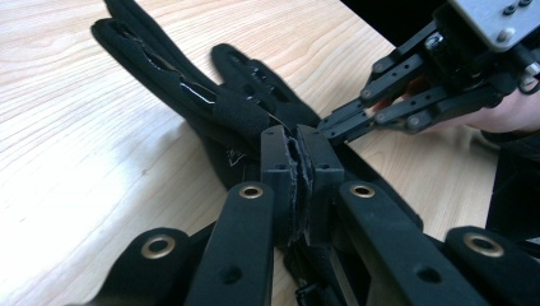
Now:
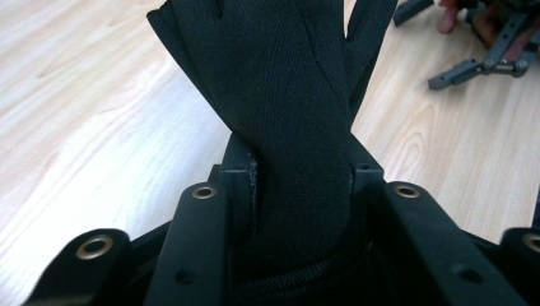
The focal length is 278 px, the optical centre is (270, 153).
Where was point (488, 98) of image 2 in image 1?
[436, 159]
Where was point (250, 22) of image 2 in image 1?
moved
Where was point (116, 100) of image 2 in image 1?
[15, 53]
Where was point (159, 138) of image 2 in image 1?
[57, 109]
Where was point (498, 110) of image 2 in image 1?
[444, 172]
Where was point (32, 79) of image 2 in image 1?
out of view
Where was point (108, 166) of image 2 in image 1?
out of view
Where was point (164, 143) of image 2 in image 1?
[61, 117]
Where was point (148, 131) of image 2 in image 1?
[44, 99]
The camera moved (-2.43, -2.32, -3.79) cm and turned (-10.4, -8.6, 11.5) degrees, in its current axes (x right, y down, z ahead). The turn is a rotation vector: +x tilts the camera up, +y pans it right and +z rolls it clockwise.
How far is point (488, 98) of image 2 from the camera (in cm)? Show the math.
In image 1: (436, 159)
Lens distortion: small
With the camera's turn undone = (436, 159) rotated by (10.4, 8.6, -11.5) degrees = (496, 63)
Shift in y = 63 - 98 = -35 px
Pixels from centre = 63 - 153 = -90 px
Depth = (focal length * move down - pixels from centre * move ahead) / shift = (278 * (-2.32) - (-90) * (-3.79)) / (-35) = (-644.96 - 341.1) / (-35) = -986.06 / (-35) = 28.2 cm
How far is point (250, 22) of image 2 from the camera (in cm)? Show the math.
In image 1: it moved, so can't triangulate
Depth: about 8.2 cm
